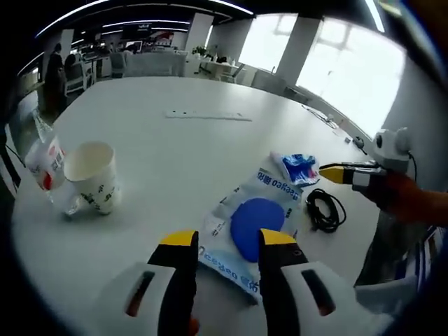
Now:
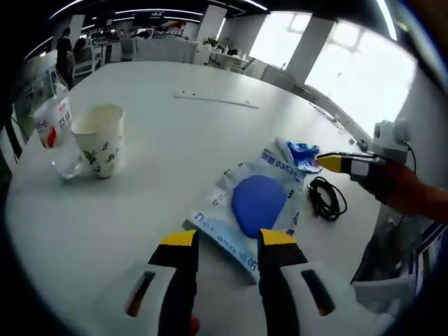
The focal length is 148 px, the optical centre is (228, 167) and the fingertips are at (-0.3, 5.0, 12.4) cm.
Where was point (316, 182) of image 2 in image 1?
[314, 194]
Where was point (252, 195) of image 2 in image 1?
[250, 219]
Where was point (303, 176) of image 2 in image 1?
[300, 192]
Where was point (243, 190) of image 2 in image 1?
[241, 216]
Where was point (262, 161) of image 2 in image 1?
[258, 182]
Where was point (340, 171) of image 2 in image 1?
[342, 182]
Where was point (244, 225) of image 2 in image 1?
[244, 250]
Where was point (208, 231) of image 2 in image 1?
[210, 262]
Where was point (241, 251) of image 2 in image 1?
[243, 275]
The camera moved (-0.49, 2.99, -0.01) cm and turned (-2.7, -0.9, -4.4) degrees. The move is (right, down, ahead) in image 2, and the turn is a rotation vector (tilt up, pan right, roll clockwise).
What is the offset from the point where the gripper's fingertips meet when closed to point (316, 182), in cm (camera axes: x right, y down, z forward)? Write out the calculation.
Match in image 1: (314, 194)
Lens distortion: too large to triangulate
Depth by eye ≈ 28.8 cm
Right of the camera ≈ 19.8 cm
Down from the camera ≈ 3.4 cm
Offset = (right, down, depth) − fingertips = (19.8, 3.4, 28.8) − (-0.3, 5.0, 12.4) = (20.1, -1.6, 16.4) cm
Would the fingertips close on that exact spot? no
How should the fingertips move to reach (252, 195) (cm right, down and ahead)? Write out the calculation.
Match in image 1: (250, 219)
Lens distortion: too large to triangulate
Depth by eye ≈ 20.0 cm
Right of the camera ≈ 3.3 cm
Down from the camera ≈ 4.0 cm
Offset = (right, down, depth) − fingertips = (3.3, 4.0, 20.0) − (-0.3, 5.0, 12.4) = (3.6, -1.0, 7.6) cm
Would the fingertips close on that exact spot? no
